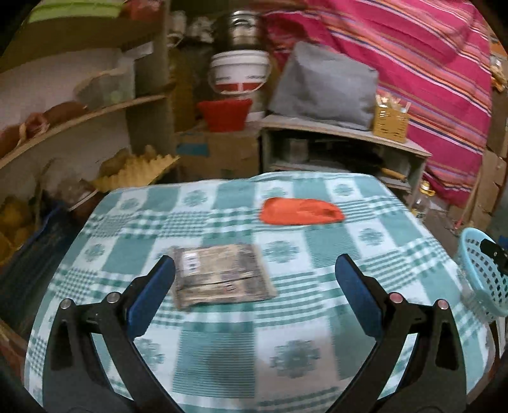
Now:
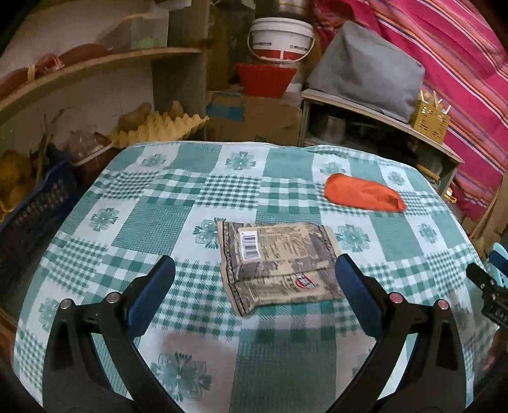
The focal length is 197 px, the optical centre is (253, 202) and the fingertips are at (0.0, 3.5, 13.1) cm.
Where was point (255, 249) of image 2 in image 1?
[195, 266]
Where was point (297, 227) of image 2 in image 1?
[228, 247]
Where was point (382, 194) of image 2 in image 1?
[319, 209]
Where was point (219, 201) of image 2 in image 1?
[175, 233]
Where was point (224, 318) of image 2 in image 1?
[173, 314]
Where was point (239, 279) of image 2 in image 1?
[181, 287]
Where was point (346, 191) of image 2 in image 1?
[282, 211]
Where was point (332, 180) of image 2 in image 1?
[268, 205]
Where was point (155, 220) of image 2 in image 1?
[130, 250]
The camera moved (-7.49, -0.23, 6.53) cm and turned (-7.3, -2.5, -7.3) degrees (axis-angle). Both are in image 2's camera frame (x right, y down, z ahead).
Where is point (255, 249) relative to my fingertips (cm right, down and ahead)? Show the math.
In image 1: (195, 266)
Lens distortion: too large to triangulate
Estimated depth ≈ 18.5 cm
Right of the camera ≈ 0.2 cm
Down from the camera ≈ 4.6 cm
Offset = (right, down, depth) − fingertips = (0.2, 4.6, 18.5) − (0.0, 3.5, 13.1) = (0.2, 1.1, 5.4) cm
Would the fingertips close on that exact spot? no
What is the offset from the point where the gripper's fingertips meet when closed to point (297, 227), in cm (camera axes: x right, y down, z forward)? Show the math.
In image 1: (228, 247)
Lens distortion: small
Corrected for the turn = (228, 247) rotated by (7.3, 2.5, 7.3) degrees = (233, 218)
Parallax in x = 233 − 297 = -64 px
Pixels from centre = 233 − 253 = -20 px
Depth = (focal length × move right − pixels from centre × move ahead) ÷ parallax = (197 × (-7.49) − (-20) × 6.53) ÷ (-64) = (-1475.53 − (-130.6)) ÷ (-64) = -1344.93 ÷ (-64) = 21.0 cm
Right of the camera = (x − centre x) × depth ÷ focal length = (297 − 253) × 21.0 ÷ 197 = 4.7 cm
Down from the camera = (y − centre y) × depth ÷ focal length = (227 − 202) × 21.0 ÷ 197 = 2.7 cm
Offset = (right, down, depth) − fingertips = (4.7, 2.7, 21.0) − (0.0, 3.5, 13.1) = (4.7, -0.8, 7.9) cm
Would the fingertips close on that exact spot? no
